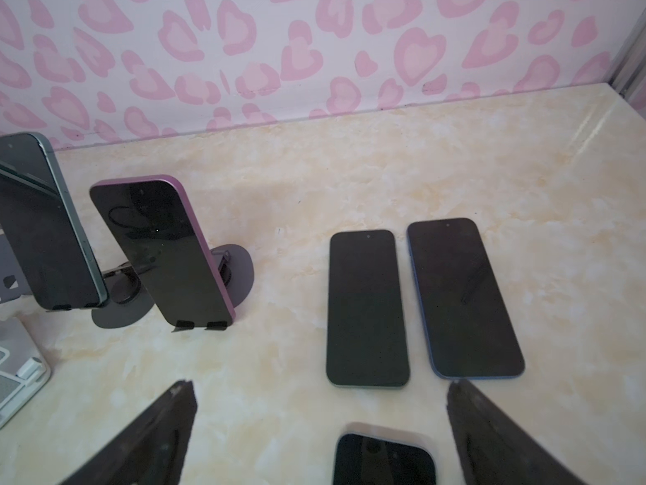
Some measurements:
teleop check: sideways distance from claw to the phone stand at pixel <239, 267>? No need to be exact.
Close to 9 cm to the left.

How much left-right adjustment before the fingers are lined up with the taller phone at pixel <35, 224>? No need to be exact.
About 24 cm to the left.

What is the current distance between the fingertips and the purple-edged phone at pixel <165, 250>? No need to be exact.
About 18 cm.

fingertips to the flat phone at pixel <384, 459> under 30 cm? Write 1 for yes and 0 for no.
1

How far to go forward till I'm level with the taller phone at pixel <35, 224>? No need to be exact.
Around 16 cm to go.

Along the approach direction, how far is the phone stand past the fingertips? No need to be exact.
Something like 21 cm.

